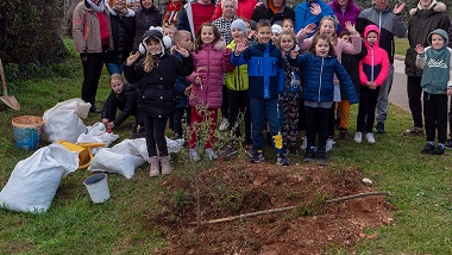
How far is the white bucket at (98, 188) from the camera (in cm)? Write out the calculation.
Opposite edges: (92, 174), (105, 201)
Real size ≈ 27.0 cm
Size in the image = √((105 - 92)² + (201 - 174)²) = 30 px
Focal length ≈ 460 px
Distance from the camera = focal length · real size / size in the image = 460 · 27.0 / 30 = 414.0 cm
